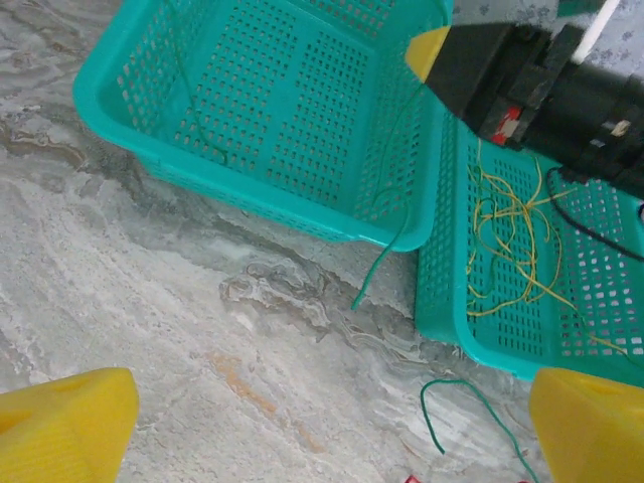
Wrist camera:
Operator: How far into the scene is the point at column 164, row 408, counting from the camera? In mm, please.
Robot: 290 millimetres
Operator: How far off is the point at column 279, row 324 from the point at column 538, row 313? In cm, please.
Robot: 32.5 centimetres
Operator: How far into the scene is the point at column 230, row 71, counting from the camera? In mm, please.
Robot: 406 millimetres
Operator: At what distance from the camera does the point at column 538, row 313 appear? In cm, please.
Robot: 47.4 centimetres
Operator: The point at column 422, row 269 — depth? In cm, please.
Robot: 39.9 centimetres
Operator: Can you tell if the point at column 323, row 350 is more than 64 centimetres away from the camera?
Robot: no
